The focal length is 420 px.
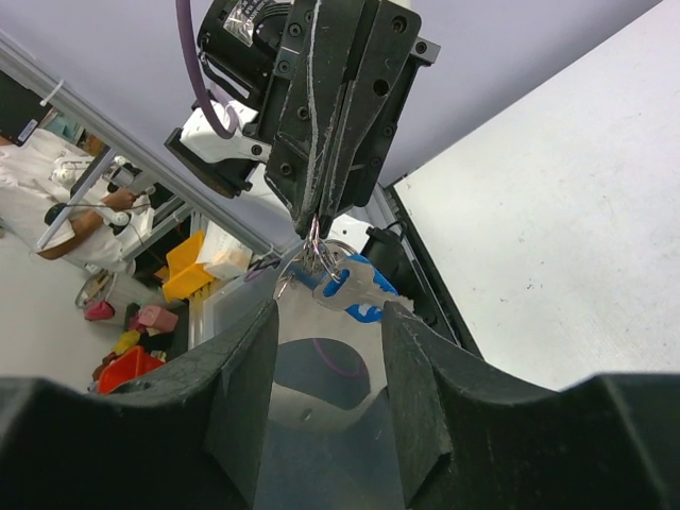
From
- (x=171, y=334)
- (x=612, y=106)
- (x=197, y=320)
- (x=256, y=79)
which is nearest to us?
(x=256, y=79)

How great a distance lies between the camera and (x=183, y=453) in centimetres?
5.7

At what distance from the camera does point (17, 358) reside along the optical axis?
2259 millimetres

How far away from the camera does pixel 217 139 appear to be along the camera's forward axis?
481 mm

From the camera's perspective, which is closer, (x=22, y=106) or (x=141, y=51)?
(x=141, y=51)

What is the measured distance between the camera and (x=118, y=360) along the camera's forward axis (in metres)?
2.15

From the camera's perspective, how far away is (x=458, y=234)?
29.06 inches

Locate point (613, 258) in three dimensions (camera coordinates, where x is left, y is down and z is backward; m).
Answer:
(-0.377, 0.007, -0.566)

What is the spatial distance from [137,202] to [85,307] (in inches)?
61.65

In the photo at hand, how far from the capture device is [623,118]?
66.5 cm

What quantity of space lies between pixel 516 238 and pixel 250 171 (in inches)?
16.81

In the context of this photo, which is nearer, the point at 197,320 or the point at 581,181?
the point at 581,181

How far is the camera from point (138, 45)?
2.086 feet

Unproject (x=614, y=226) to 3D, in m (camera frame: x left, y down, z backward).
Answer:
(-0.392, -0.038, -0.586)

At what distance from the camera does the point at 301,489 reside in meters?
0.66

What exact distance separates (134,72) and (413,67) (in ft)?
1.97

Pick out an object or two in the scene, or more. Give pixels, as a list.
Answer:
- thin wire ring (319, 242)
- hanging keyring (359, 287)

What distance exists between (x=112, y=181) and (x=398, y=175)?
2.178ft
